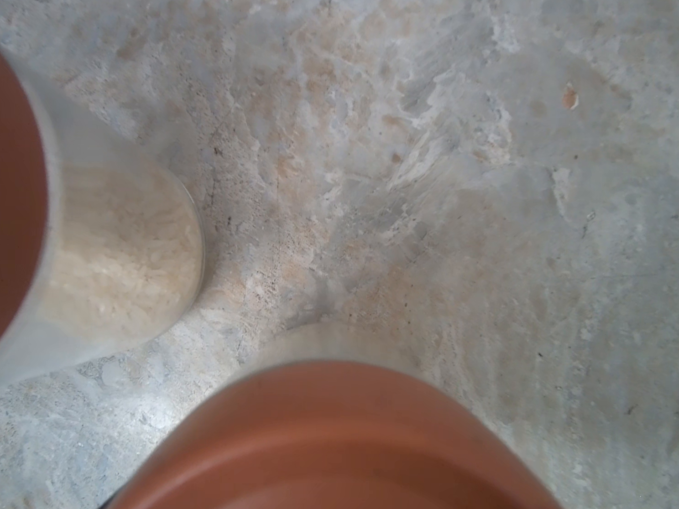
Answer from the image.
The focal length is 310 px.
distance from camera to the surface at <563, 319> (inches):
6
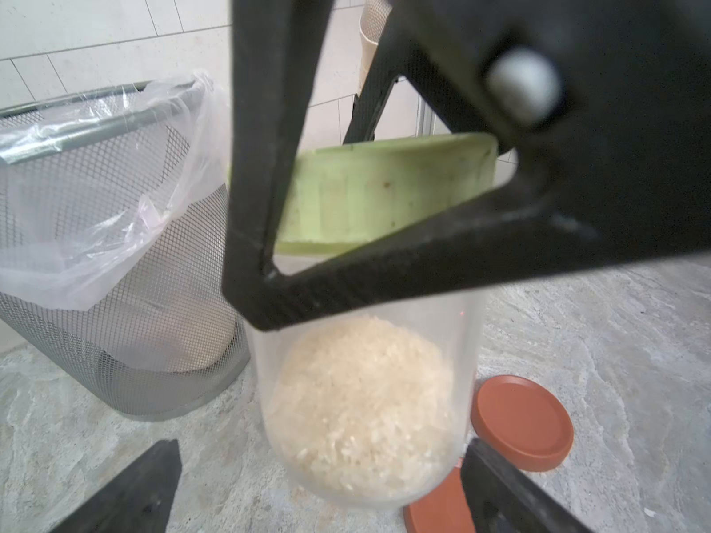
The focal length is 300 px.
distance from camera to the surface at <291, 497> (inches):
10
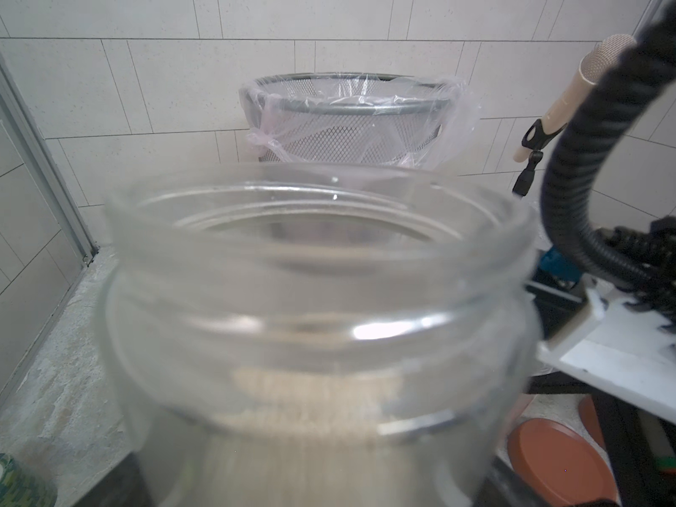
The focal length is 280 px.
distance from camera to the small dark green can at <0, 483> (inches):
7
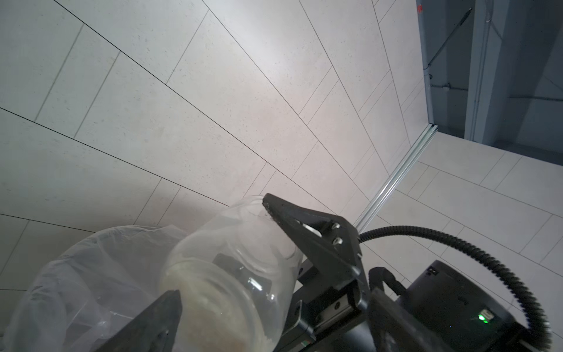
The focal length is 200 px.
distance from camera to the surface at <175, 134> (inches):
14
